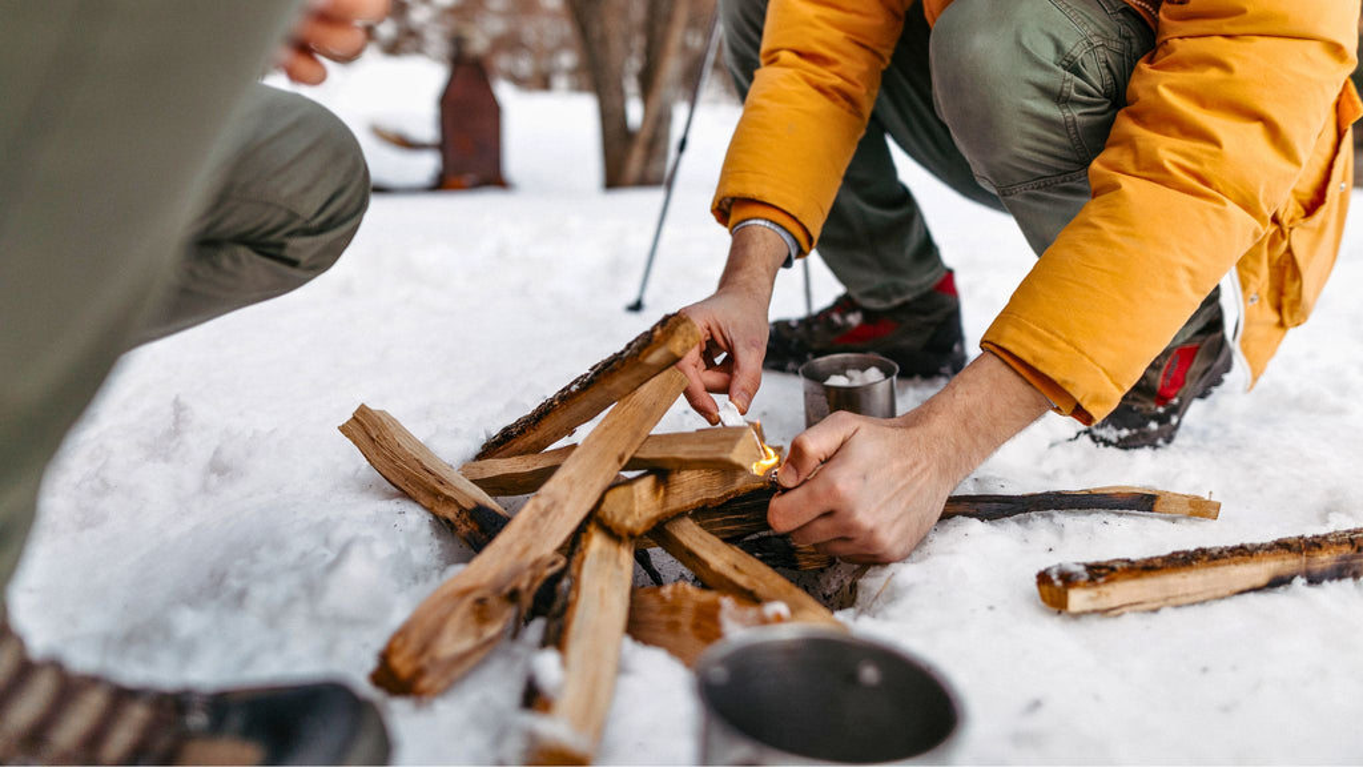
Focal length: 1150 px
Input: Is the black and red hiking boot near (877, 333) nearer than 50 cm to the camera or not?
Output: no
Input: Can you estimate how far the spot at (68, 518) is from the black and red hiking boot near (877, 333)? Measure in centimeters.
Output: 67.5
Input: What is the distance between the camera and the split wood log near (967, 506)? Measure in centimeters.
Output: 72.1
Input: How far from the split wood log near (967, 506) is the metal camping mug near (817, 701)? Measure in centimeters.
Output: 28.0
